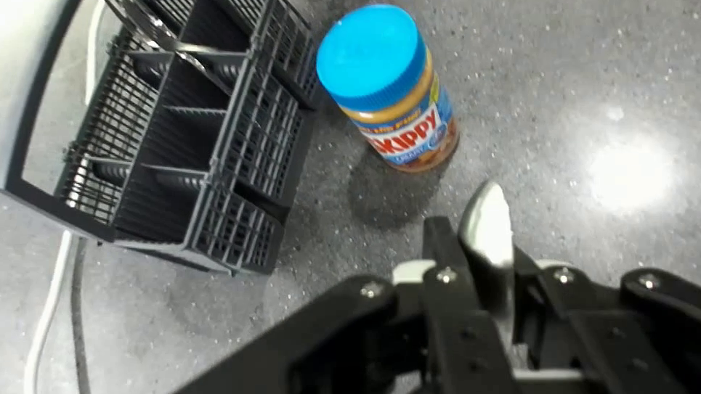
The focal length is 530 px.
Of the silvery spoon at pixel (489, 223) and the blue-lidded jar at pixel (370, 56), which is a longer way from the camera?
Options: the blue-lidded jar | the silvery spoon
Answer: the blue-lidded jar
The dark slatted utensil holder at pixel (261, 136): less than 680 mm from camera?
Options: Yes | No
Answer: Yes
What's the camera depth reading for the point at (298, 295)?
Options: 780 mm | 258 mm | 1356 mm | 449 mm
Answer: 449 mm
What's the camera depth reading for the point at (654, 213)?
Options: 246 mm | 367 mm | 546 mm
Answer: 367 mm
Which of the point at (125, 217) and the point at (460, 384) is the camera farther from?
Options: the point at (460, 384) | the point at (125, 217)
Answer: the point at (125, 217)
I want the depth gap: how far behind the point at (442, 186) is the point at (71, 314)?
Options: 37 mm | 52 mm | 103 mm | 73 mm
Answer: 103 mm
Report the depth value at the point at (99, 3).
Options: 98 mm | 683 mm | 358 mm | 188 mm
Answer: 683 mm
